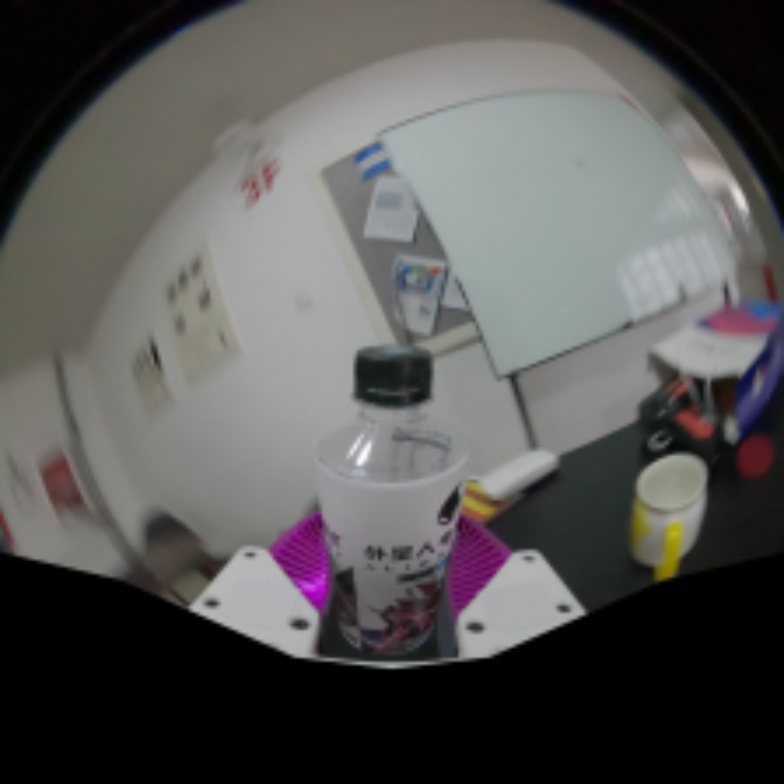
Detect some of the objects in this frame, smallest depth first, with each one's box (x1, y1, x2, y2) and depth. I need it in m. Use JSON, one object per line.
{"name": "white eraser", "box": [476, 452, 560, 500], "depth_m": 0.444}
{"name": "grey bulletin board", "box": [322, 154, 480, 354], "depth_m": 1.124}
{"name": "white paper sheet", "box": [441, 270, 469, 312], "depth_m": 1.141}

